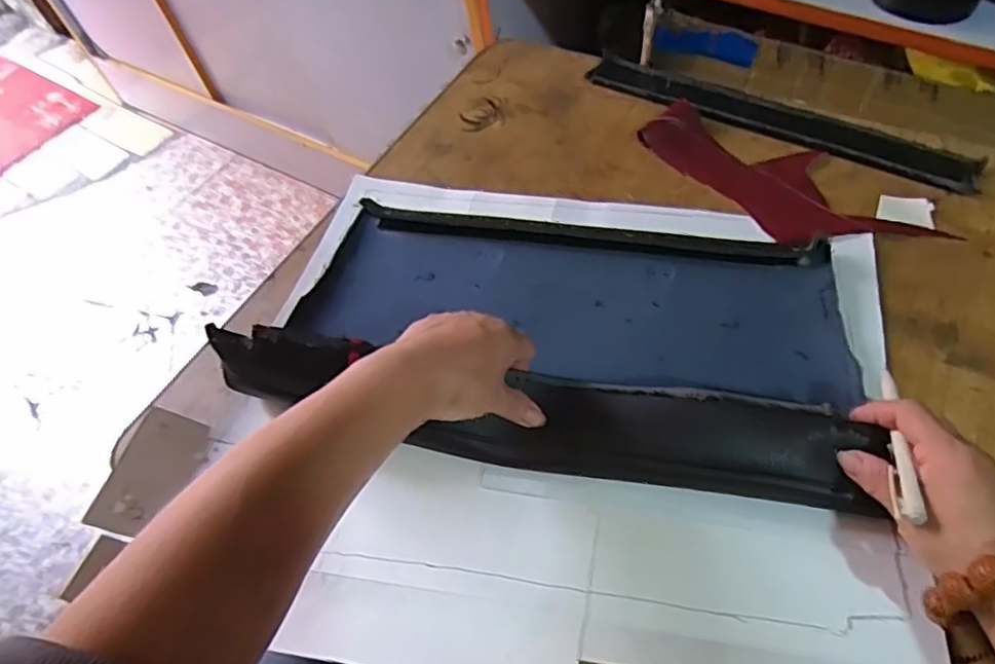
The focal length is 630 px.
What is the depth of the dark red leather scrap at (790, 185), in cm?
56.5
